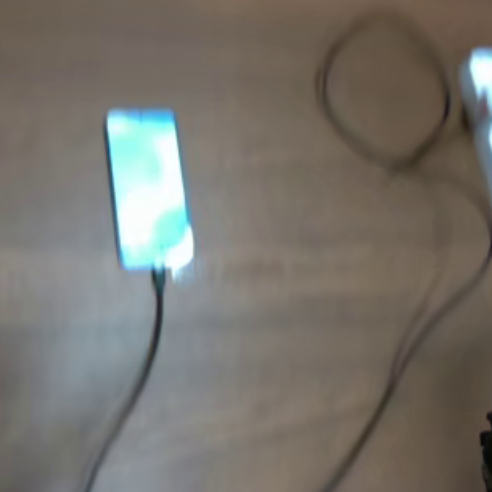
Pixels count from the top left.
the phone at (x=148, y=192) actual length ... 17 centimetres
